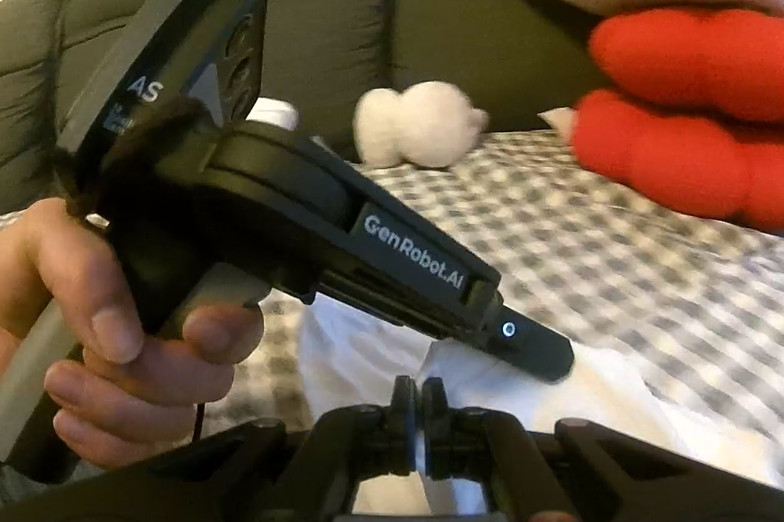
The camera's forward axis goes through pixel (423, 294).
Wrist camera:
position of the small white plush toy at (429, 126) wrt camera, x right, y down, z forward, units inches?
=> (0.6, -6.9, 20.7)
